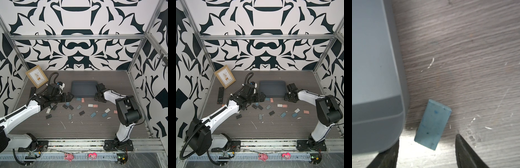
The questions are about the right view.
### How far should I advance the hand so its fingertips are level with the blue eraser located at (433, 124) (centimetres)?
0.8 centimetres

